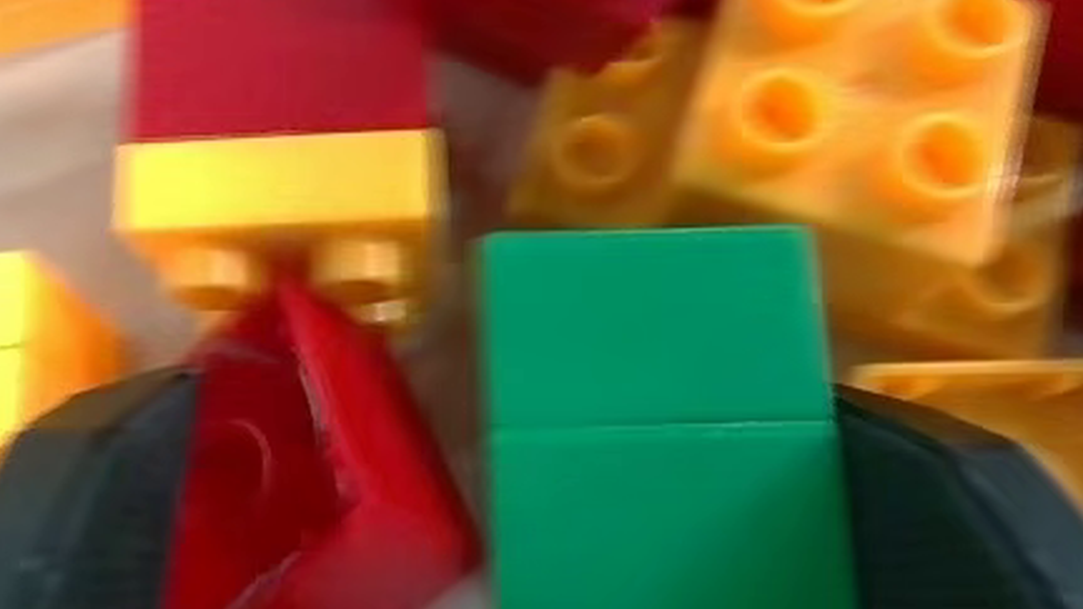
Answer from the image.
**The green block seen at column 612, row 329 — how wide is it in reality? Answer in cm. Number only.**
1.8

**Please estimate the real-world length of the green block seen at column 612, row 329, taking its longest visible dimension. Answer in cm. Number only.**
3.1

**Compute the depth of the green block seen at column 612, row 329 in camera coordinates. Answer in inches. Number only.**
3.7

